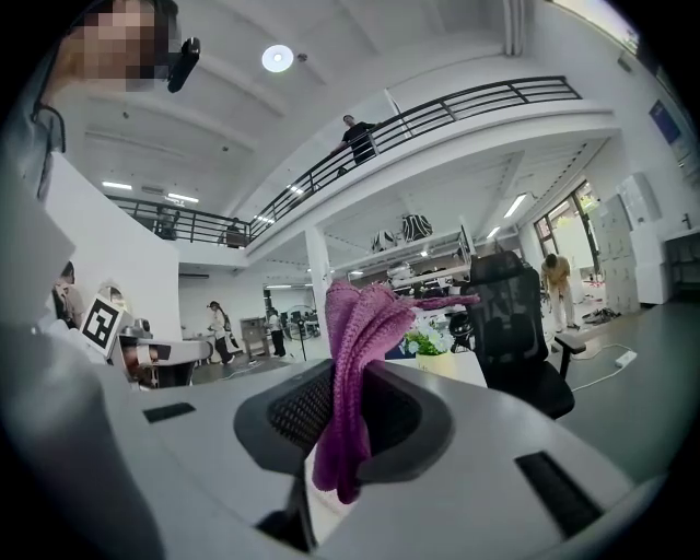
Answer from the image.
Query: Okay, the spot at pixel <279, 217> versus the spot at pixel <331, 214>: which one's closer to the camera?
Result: the spot at pixel <331, 214>
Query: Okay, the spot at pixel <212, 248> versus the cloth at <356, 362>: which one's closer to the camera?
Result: the cloth at <356, 362>
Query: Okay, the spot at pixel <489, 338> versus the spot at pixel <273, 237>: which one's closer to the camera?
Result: the spot at pixel <489, 338>
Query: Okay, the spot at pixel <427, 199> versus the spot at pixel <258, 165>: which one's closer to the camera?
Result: the spot at pixel <427, 199>
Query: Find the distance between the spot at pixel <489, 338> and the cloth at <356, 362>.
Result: ~3.9 feet
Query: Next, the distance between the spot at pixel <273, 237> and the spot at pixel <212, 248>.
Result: ~5.7 feet
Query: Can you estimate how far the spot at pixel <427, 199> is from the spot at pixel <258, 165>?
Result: ~15.5 feet
